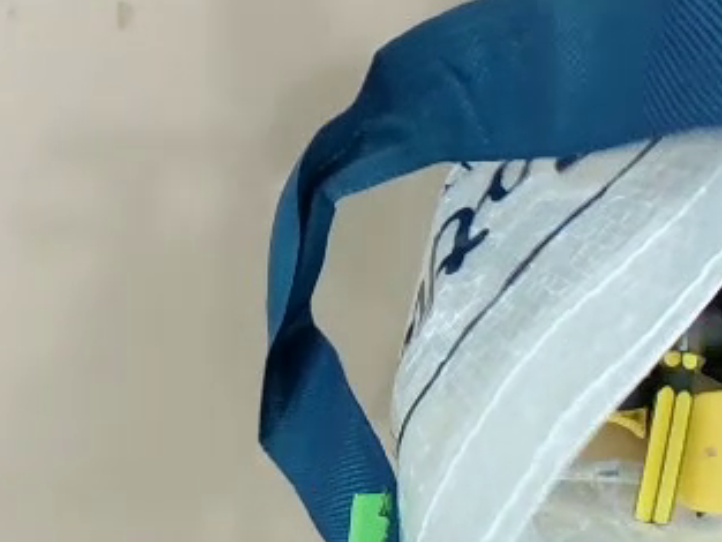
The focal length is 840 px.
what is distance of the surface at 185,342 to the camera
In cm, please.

I'd estimate 37.4 cm.

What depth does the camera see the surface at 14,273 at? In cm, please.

The surface at 14,273 sits about 36.6 cm away.

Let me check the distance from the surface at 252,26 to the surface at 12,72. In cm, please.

It comes to 11.4 cm.

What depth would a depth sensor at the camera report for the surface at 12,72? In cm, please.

Maybe 36.1 cm.

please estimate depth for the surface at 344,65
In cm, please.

I'd say 37.2 cm.

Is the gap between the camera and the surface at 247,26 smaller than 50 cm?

yes

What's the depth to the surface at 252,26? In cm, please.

Around 36.8 cm.

